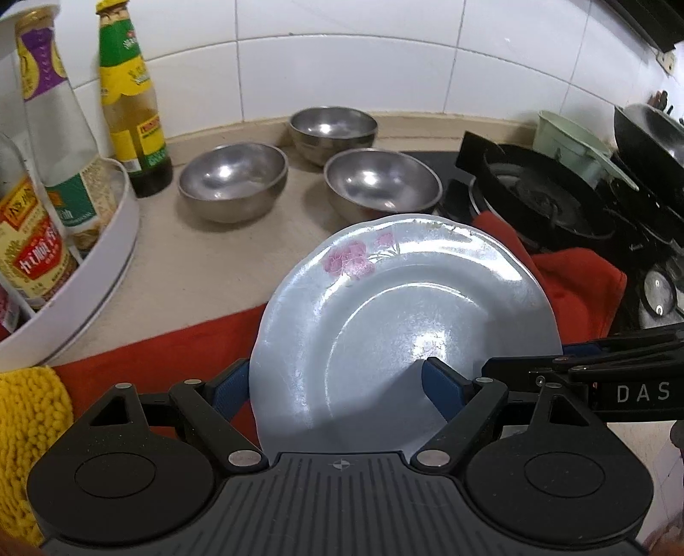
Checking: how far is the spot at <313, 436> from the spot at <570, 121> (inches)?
Best guess: 28.1 inches.
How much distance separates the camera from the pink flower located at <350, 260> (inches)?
Somewhere near 5.8 inches.
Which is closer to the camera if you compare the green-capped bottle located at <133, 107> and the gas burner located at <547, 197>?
The closer one is the green-capped bottle.
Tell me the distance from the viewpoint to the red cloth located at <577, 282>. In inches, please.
The red cloth located at <577, 282> sits about 9.0 inches away.
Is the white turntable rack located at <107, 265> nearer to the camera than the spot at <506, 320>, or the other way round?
The spot at <506, 320>, I think.
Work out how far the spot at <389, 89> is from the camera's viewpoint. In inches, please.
It's 16.2 inches away.
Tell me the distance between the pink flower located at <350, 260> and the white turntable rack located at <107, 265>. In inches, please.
Roughly 9.0 inches.
